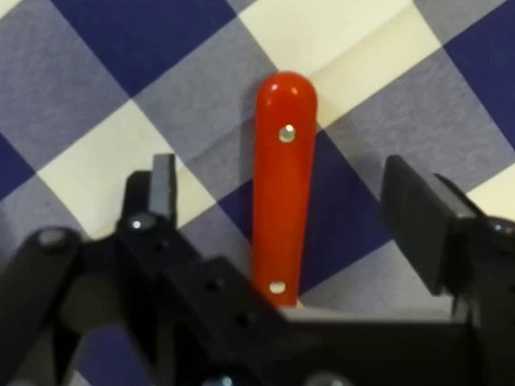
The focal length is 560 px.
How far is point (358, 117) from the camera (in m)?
0.175
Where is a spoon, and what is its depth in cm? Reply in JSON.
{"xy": [287, 102], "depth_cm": 16.2}
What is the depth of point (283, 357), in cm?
7.7
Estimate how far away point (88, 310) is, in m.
0.112
